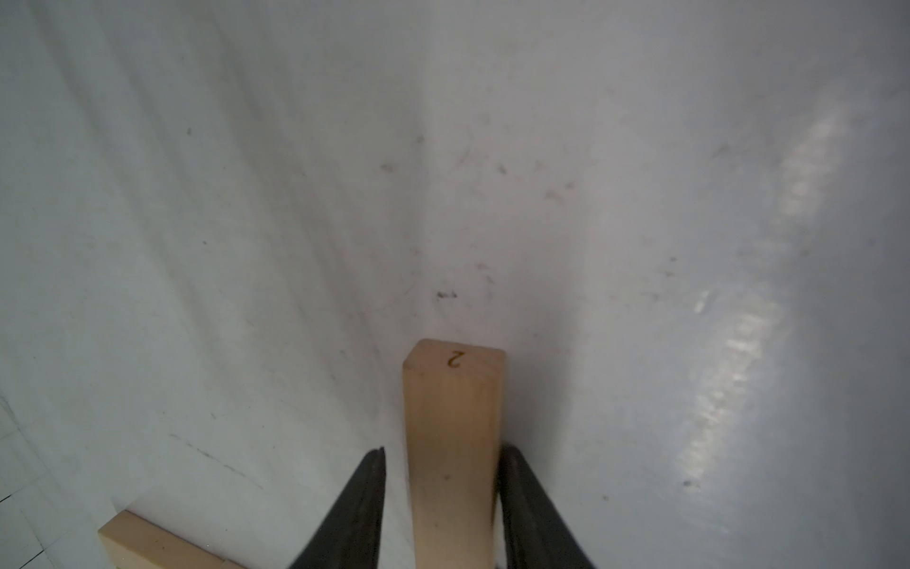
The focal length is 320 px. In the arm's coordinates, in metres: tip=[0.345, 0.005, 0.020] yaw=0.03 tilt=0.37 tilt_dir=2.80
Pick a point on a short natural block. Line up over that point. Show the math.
Short natural block: pixel (453, 444)
Going straight down, the gripper lands at: (444, 465)
Error right in the picture: about 0.006 m
Error up in the picture: about 0.018 m
Picture right, in the arm's axes = (cos(yaw), sin(yaw)) = (cos(0.03), sin(0.03)) = (1.000, 0.030)
Picture up, in the arm's axes = (-sin(yaw), cos(yaw)) = (-0.030, 1.000)
Move = error right * picture right + error up * picture up = 0.006 * (1.000, 0.030) + 0.018 * (-0.030, 1.000) = (0.005, 0.018) m
Target = tip + move = (0.345, 0.005) + (0.005, 0.018) = (0.350, 0.023) m
Length of the move = sqrt(0.005^2 + 0.018^2) = 0.019 m
Lined up already (within 0.02 m)? 0.019 < 0.02, so yes
